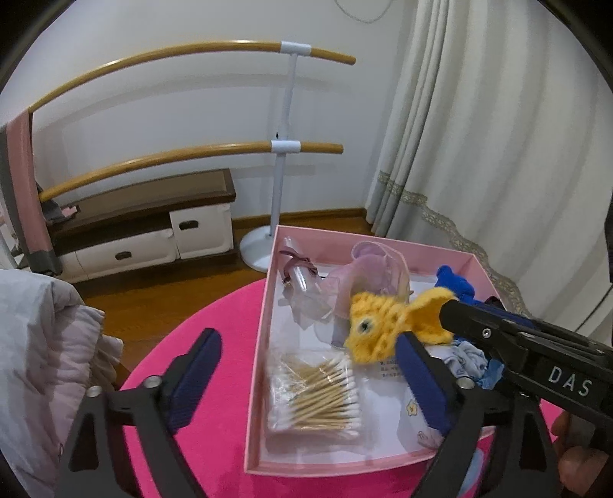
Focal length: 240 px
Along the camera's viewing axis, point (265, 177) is 1246 millimeters out.
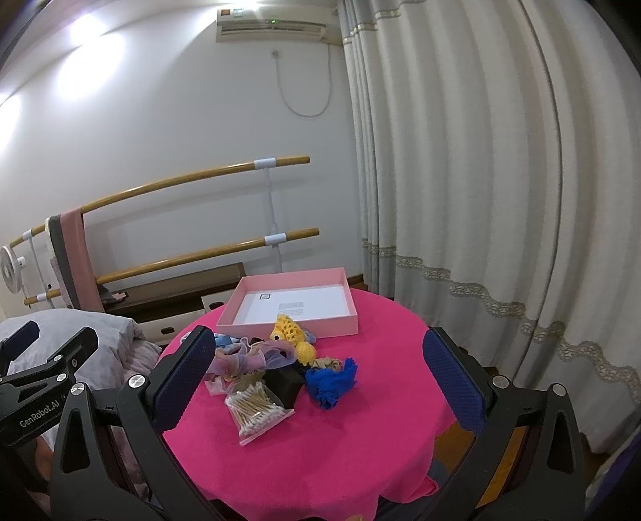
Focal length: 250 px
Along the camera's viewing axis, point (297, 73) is 1479 millimeters out.
